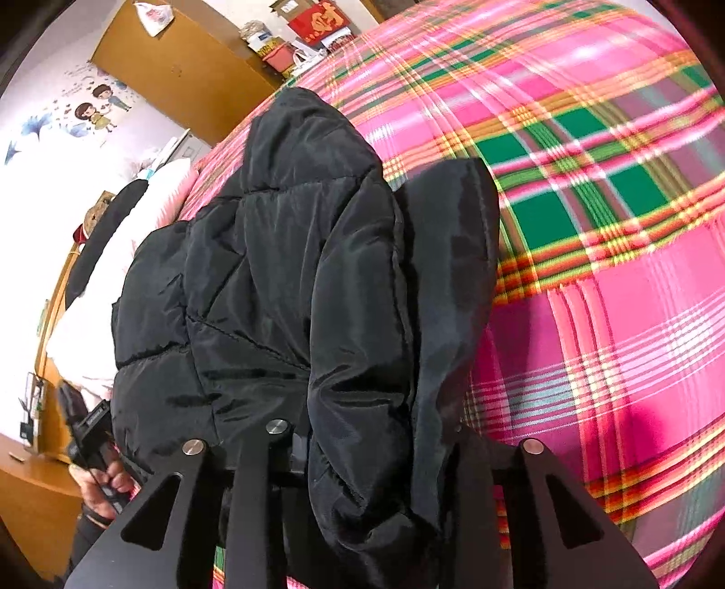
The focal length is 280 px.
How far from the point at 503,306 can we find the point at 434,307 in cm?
6.6

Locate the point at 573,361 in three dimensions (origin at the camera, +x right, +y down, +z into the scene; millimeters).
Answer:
(103, 27, 103)

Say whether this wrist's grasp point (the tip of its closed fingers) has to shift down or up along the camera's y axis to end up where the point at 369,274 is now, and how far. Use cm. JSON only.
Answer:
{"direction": "up", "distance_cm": 4.7}

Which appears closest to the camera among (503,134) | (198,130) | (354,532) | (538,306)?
(354,532)

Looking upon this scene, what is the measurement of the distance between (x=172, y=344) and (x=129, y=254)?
0.808 m

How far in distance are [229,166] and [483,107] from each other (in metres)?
0.653

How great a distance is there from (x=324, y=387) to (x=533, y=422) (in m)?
0.101

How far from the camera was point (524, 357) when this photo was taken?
0.120 meters

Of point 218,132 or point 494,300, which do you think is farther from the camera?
point 218,132

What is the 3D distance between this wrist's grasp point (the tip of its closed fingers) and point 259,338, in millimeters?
66

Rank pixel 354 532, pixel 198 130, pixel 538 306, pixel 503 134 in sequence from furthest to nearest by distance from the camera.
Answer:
pixel 198 130
pixel 503 134
pixel 538 306
pixel 354 532

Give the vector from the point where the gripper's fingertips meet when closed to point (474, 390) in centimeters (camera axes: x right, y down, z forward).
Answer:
(5.8, 0.8, 0.1)

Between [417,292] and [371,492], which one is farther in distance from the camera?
[417,292]

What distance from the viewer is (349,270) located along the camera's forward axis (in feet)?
0.332

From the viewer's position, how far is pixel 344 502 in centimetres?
7.3

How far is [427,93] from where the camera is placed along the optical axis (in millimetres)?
242

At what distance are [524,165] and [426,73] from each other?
23.9 centimetres

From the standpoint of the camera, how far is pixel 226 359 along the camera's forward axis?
0.155m

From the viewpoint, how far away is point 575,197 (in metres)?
0.121

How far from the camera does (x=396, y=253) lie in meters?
0.101

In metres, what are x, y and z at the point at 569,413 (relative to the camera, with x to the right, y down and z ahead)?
(0.099, 0.051, 0.096)

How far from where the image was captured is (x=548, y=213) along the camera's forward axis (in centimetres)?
13.1

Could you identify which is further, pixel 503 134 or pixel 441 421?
pixel 503 134

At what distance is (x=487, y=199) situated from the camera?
0.329ft

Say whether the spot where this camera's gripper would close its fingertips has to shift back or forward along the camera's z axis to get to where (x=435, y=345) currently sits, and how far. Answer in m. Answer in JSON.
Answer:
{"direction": "back", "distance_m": 0.038}

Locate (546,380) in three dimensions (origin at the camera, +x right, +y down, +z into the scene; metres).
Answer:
(0.091, 0.037, 0.109)

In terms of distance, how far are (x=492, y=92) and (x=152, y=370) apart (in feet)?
1.241
